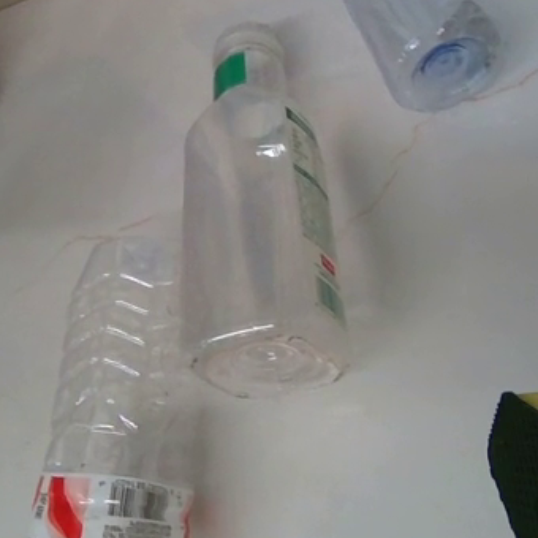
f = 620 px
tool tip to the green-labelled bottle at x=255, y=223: 0.17 m
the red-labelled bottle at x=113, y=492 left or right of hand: Left
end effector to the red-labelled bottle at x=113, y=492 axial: 0.09 m
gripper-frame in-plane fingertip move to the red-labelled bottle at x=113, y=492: 0.03 m left, 0.13 m down
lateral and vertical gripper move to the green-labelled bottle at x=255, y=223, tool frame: 0.03 m right, 0.05 m down
